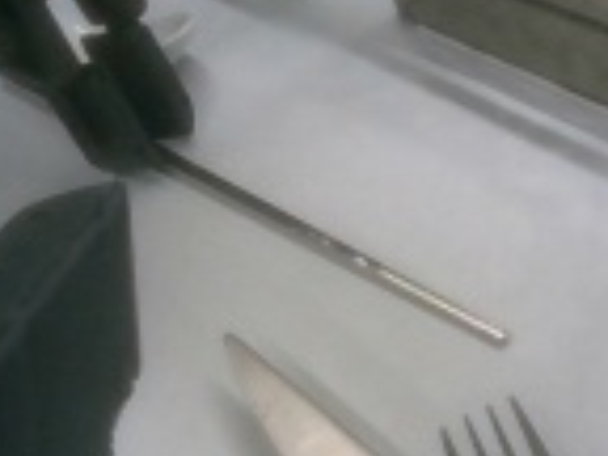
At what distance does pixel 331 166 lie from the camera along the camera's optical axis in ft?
0.949

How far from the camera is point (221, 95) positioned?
330mm

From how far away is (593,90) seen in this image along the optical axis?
275mm

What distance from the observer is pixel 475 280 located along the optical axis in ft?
0.801

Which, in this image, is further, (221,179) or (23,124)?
(23,124)

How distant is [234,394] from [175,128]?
10.9 cm

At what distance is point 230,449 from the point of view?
225 mm

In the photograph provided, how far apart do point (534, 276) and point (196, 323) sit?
93 mm

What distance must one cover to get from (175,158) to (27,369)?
24.0cm

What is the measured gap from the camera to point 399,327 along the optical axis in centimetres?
23.9

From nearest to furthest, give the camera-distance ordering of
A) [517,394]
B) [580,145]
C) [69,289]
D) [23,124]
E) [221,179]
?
[69,289] → [517,394] → [580,145] → [221,179] → [23,124]

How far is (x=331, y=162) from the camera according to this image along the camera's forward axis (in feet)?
0.952

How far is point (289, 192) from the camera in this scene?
28.5 centimetres

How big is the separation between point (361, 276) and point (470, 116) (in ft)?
0.238

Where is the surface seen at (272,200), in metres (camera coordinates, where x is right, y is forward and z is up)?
(-0.009, 0.285, 0.009)

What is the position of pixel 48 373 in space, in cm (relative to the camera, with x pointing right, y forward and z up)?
(-2.0, 7.5, -1.2)

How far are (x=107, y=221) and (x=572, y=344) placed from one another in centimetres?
16.2

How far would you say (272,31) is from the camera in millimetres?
353

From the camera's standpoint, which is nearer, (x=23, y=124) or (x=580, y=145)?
(x=580, y=145)

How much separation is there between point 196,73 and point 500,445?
0.629 ft

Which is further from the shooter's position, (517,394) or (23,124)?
(23,124)

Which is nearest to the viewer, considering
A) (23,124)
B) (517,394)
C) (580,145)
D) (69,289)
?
(69,289)

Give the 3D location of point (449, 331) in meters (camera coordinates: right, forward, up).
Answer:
(0.038, 0.234, -0.026)
